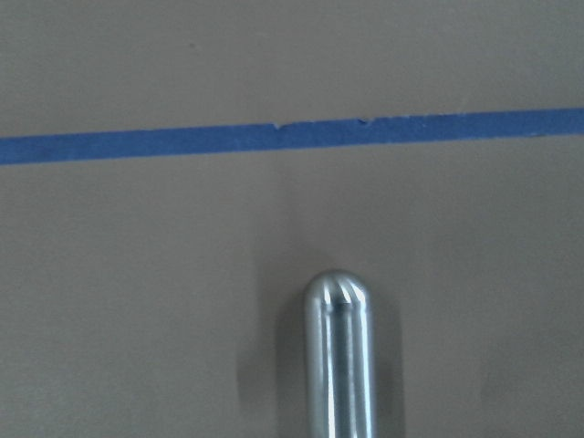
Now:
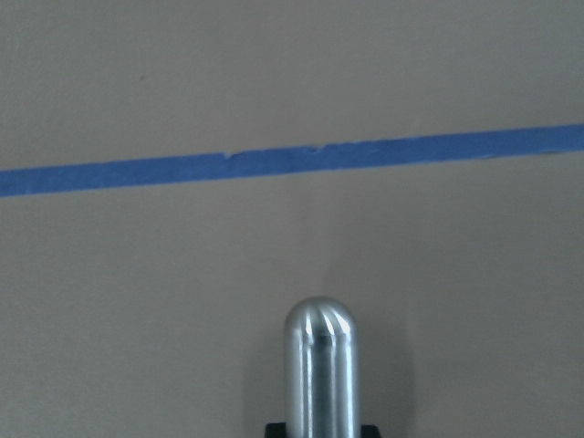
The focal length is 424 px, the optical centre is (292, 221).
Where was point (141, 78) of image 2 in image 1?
[191, 43]
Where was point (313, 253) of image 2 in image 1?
[360, 227]
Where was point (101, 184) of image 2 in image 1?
[147, 152]
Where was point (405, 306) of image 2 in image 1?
[449, 281]
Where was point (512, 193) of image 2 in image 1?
[557, 172]
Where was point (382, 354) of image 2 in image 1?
[424, 329]
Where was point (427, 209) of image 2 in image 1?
[474, 185]
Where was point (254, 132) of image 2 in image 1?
[304, 103]
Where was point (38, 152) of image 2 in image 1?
[82, 117]
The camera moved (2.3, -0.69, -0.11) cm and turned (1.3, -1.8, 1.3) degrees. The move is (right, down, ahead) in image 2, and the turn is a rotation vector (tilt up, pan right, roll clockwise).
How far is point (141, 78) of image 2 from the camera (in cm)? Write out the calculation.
Same point in image 1: (191, 43)
Lens distortion: small
With the camera's turn undone = (191, 43) rotated by (-1.3, 1.8, -1.3) degrees = (202, 58)
Parallax in x = 202 - 141 = 61 px
Pixels from centre = 202 - 292 = -90 px
Depth = (focal length * move right - pixels from centre * move ahead) / parallax = (424 * 2.3 - (-90) * (-0.11)) / 61 = (975.2 - 9.9) / 61 = 965.3 / 61 = 15.8 cm
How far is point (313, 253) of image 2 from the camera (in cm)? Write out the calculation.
Same point in image 1: (360, 227)
Lens distortion: small
With the camera's turn undone = (360, 227) rotated by (-1.3, 1.8, -1.3) degrees = (374, 235)
Parallax in x = 374 - 313 = 61 px
Pixels from centre = 374 - 292 = 82 px
Depth = (focal length * move right - pixels from centre * move ahead) / parallax = (424 * 2.3 - 82 * (-0.11)) / 61 = (975.2 - (-9.02)) / 61 = 984.22 / 61 = 16.1 cm
